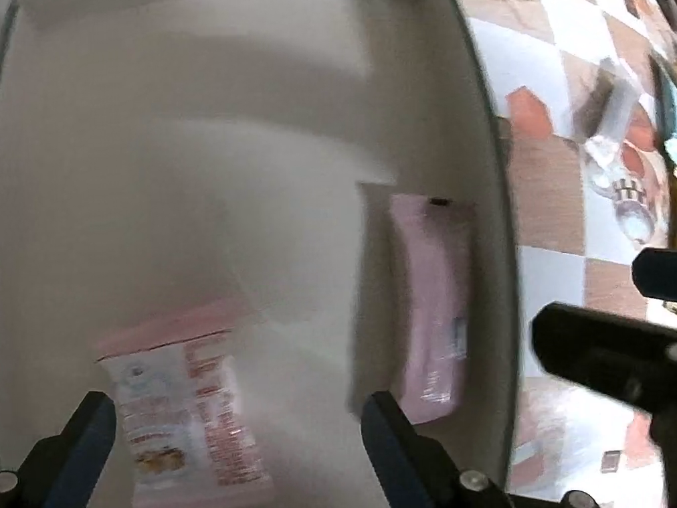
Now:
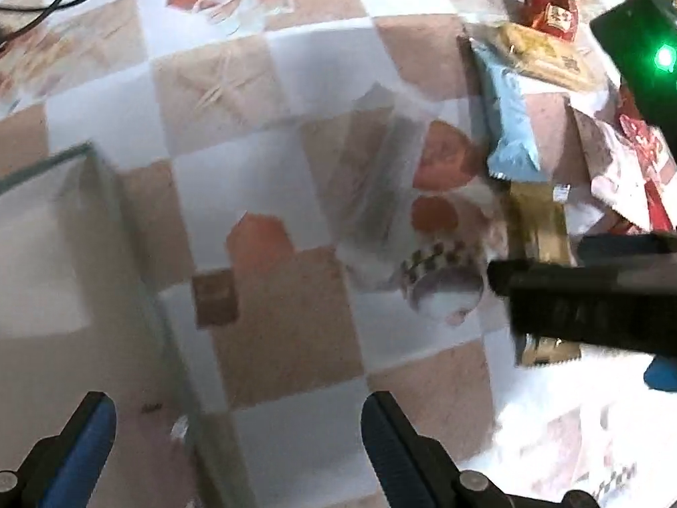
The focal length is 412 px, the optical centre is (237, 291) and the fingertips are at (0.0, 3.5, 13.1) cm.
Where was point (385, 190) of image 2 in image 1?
[615, 126]
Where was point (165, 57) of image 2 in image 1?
out of view
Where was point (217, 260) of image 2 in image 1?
[501, 108]
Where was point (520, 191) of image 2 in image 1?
out of view
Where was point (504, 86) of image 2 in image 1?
out of view
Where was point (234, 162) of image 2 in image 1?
[515, 45]
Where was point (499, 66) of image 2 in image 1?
[675, 87]
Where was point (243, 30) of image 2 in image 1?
out of view
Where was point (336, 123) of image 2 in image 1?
[582, 63]
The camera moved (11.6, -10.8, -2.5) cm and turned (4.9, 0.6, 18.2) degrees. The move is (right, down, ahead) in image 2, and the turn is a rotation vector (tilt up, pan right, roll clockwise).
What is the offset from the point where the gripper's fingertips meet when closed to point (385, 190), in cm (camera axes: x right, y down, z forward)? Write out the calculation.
Same point in image 1: (615, 126)
Lens distortion: too large to triangulate
Estimated depth ~ 20.6 cm
Right of the camera ~ 7.9 cm
Down from the camera ~ -5.5 cm
Offset = (right, down, depth) - fingertips = (7.9, -5.5, 20.6) - (0.0, 3.5, 13.1) = (7.9, -9.0, 7.5) cm
Would closing now pinch that exact spot? no
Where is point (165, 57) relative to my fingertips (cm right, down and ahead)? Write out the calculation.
Same point in image 1: out of view, so can't triangulate
Estimated depth ~ 22.0 cm
Right of the camera ~ -4.4 cm
Down from the camera ~ -14.4 cm
Offset = (right, down, depth) - fingertips = (-4.4, -14.4, 22.0) - (0.0, 3.5, 13.1) = (-4.4, -17.9, 8.9) cm
Would closing now pinch that exact spot? no
